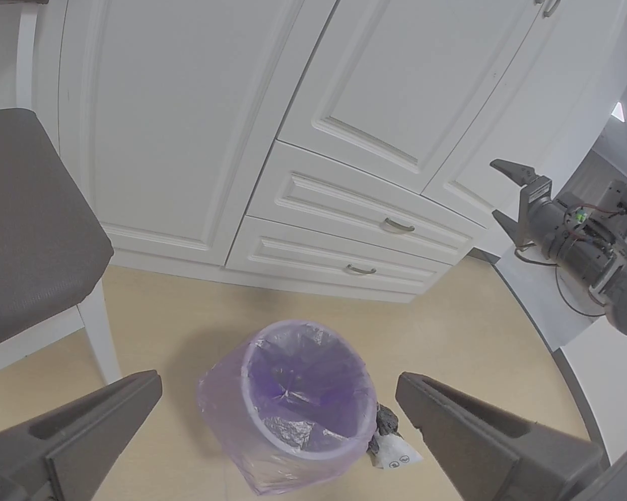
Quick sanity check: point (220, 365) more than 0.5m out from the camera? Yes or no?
No

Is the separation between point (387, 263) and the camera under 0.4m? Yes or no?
No

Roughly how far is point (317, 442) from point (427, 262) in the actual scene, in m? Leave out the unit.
0.720

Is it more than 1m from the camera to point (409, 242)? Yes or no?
No

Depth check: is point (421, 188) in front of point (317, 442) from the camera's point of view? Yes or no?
No

